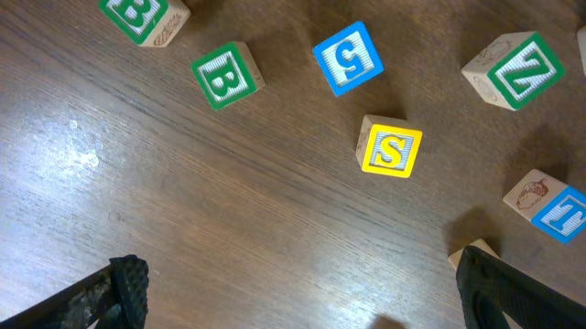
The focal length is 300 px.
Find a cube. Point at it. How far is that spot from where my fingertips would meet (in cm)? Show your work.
Where the fingertips would meet: pixel (290, 270), depth ≈ 9.5 cm
Cube: pixel (515, 68), depth ≈ 15.6 cm
Forward = object depth - fingertip depth = 15.6 - 9.5 = 6.1 cm
Right of the fingertips ≈ 11.9 cm
Down from the fingertips ≈ -8.5 cm
Distance = sqrt(forward^2 + right^2 + down^2) = sqrt(6.1^2 + 11.9^2 + (-8.5)^2) = 15.8 cm
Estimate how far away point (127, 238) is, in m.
0.254
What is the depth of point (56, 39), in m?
0.199
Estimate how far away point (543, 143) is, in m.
0.198
